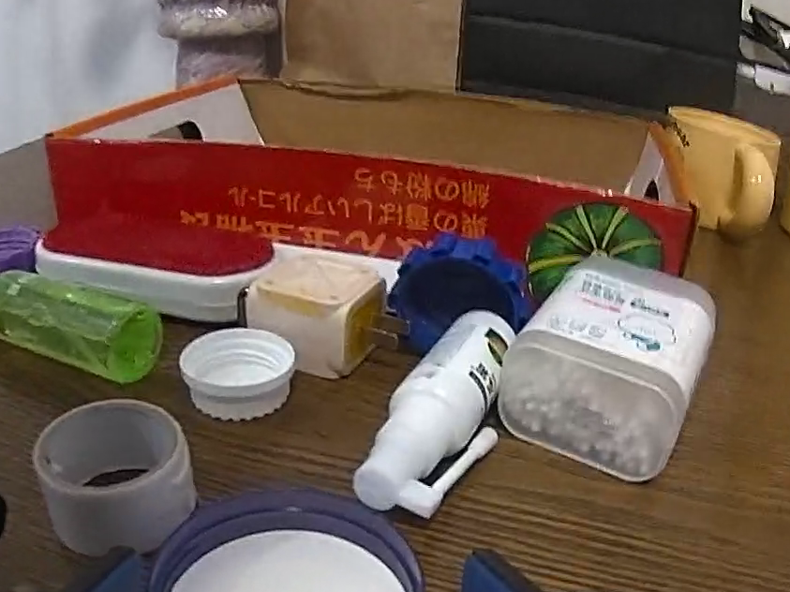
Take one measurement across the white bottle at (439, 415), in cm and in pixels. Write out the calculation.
Real size ≈ 3.5 cm
Edge pixels: (401, 383), (483, 454)
Size in the image = √((483 - 401)² + (454 - 383)²) = 108 px
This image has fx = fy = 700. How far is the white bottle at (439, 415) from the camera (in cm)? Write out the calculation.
Distance from the camera = focal length × real size / size in the image = 700 × 3.5 / 108 = 22.7 cm
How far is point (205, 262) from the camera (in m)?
0.293
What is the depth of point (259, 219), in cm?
32.4
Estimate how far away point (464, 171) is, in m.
0.274
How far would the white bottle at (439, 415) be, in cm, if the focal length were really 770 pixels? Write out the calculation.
Distance from the camera = focal length × real size / size in the image = 770 × 3.5 / 108 = 25.0 cm
